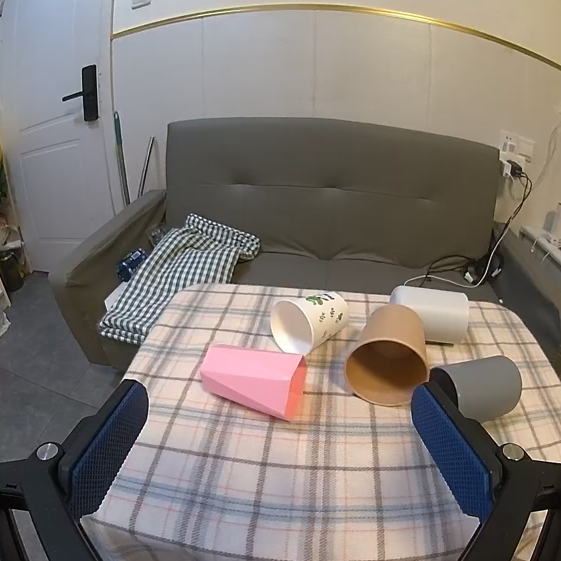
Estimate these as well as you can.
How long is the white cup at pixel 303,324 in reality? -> 3.8 inches
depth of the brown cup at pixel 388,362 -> 14.5 inches
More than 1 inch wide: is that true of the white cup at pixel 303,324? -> Yes
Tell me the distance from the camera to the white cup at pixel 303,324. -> 14.2 inches
